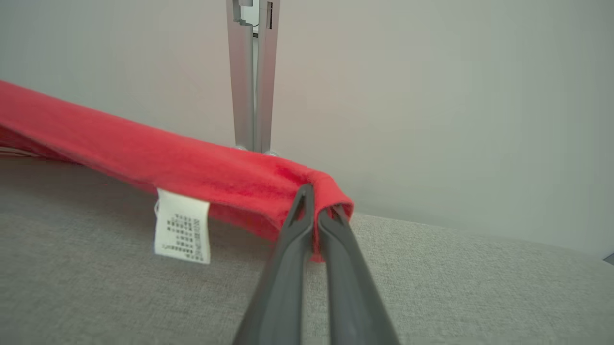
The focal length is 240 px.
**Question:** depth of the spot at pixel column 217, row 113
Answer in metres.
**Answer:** 0.471 meters.

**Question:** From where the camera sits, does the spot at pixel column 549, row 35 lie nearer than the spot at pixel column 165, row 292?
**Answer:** No.

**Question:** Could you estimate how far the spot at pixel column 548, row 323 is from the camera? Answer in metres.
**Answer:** 0.178 meters.

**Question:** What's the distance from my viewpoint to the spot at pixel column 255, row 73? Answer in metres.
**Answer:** 0.416 meters.

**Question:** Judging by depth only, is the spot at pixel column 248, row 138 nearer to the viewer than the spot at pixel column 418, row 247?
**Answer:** No.

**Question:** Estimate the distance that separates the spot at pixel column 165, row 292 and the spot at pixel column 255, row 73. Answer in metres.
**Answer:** 0.364 meters.

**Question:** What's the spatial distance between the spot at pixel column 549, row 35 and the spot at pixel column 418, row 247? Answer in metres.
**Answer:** 0.389 meters.

